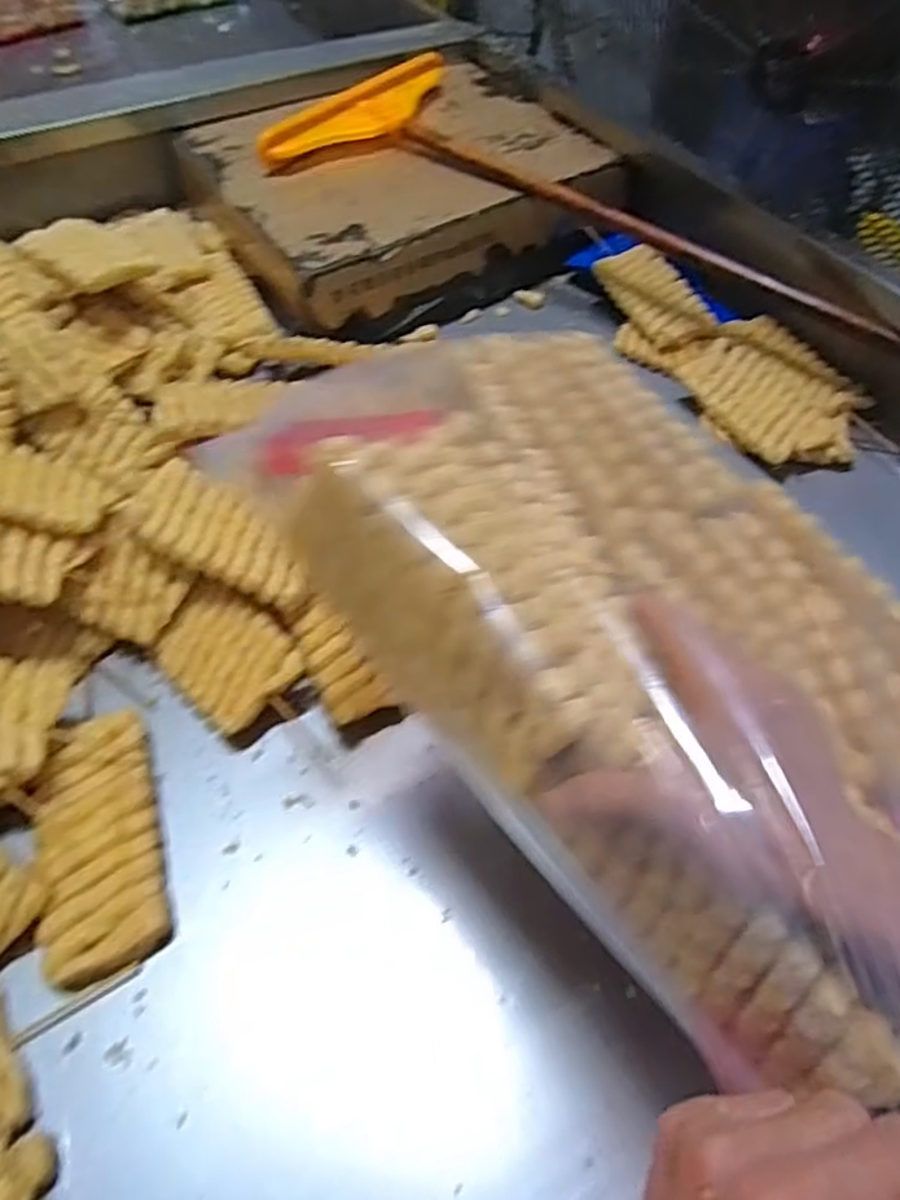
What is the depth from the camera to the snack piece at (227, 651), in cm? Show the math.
Opposite edges: (179, 610), (276, 708)
Physical size across the view ≈ 10.1 cm
Size in the image = √((276 - 179)² + (708 - 610)²) = 138 px
Focal length ≈ 760 px
Distance from the camera = focal length · physical size / size in the image = 760 · 10.1 / 138 = 55.6 cm
